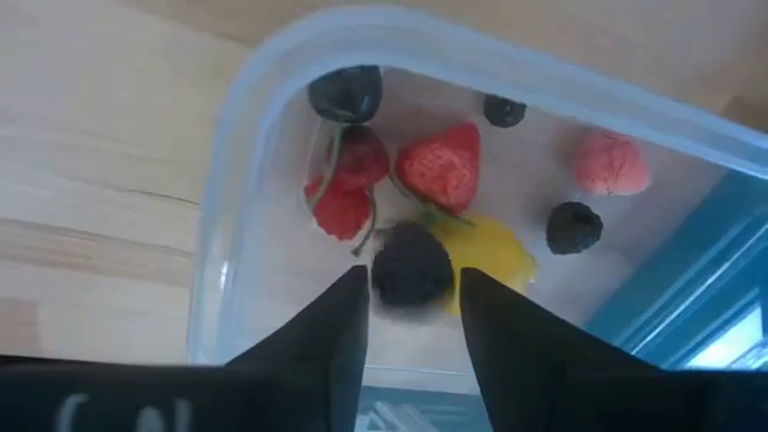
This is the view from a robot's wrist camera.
the dark berry at 412,267 compared to the yellow lemon at 492,251, nearer: the dark berry
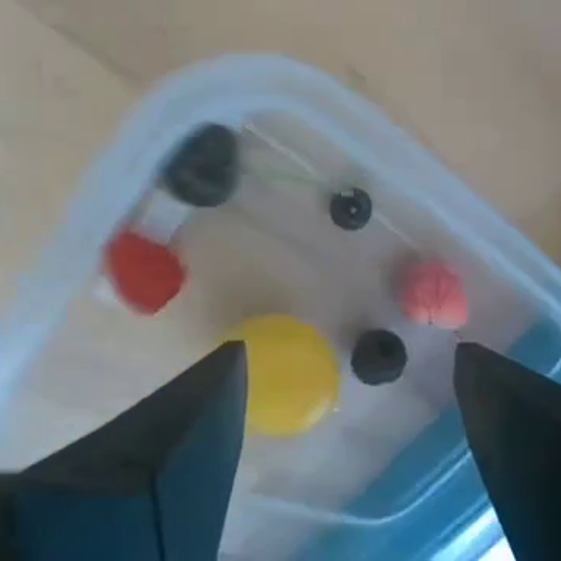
the red berry at 144,268 compared to the pink berry at 432,293, nearer: the red berry
